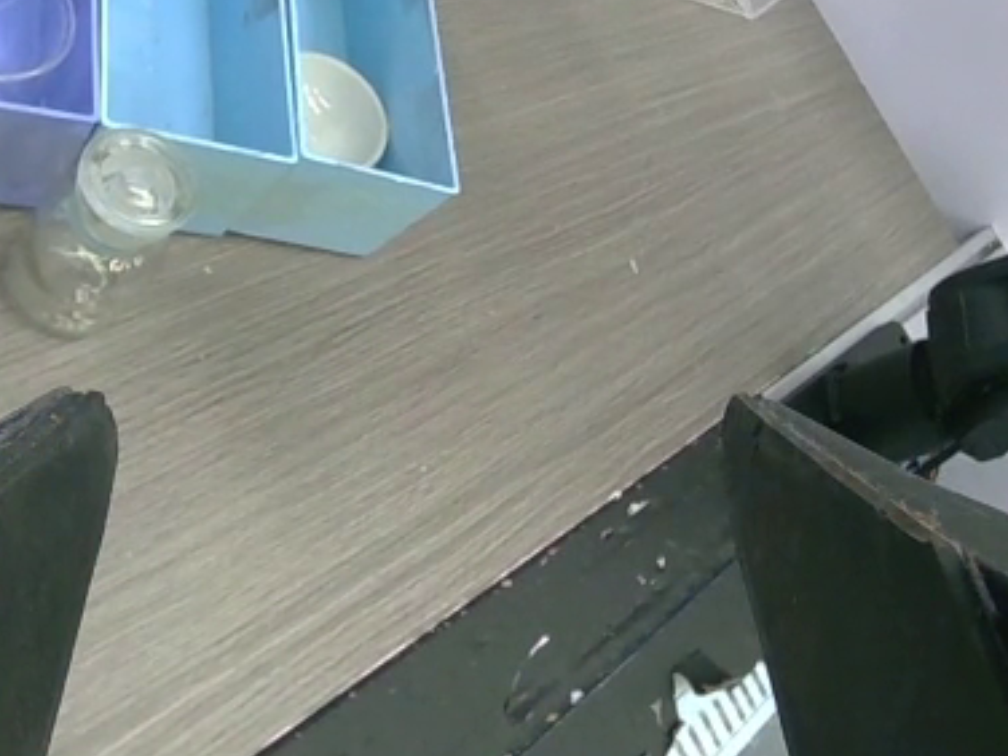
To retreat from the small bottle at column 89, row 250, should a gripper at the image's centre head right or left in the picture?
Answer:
right
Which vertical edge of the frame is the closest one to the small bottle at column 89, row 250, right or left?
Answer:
left
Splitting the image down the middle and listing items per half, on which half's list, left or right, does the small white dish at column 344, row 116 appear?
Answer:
left
